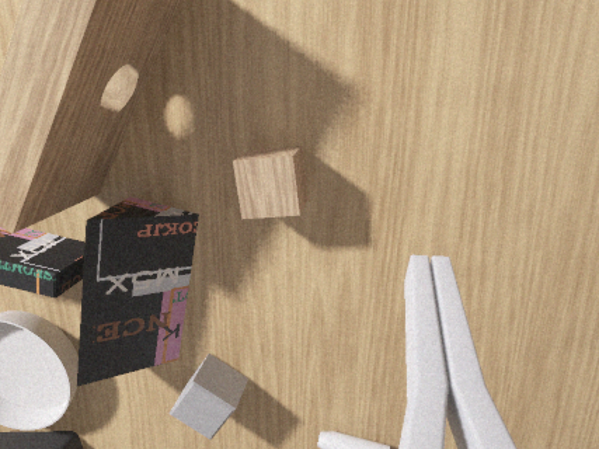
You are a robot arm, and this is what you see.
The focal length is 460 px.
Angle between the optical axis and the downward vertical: 21 deg
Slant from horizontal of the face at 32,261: 88 deg
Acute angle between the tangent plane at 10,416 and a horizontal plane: 77 deg
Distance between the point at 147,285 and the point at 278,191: 8.9 centimeters
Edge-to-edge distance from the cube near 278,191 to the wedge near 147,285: 3.1 centimeters
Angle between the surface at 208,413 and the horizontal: 0 deg
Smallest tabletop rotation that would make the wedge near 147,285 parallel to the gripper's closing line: 79 deg
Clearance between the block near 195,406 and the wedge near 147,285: 1.2 centimeters
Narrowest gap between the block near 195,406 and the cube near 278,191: 9.3 centimeters
